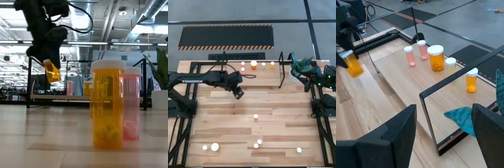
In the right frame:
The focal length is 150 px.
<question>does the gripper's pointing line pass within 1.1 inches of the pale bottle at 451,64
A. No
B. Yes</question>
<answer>A</answer>
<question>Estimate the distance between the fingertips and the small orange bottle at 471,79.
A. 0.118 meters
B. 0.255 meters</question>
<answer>B</answer>
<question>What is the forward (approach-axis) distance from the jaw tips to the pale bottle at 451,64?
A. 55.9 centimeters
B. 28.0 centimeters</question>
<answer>B</answer>
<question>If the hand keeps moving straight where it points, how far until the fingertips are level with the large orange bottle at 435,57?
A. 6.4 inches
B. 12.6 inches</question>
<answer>B</answer>
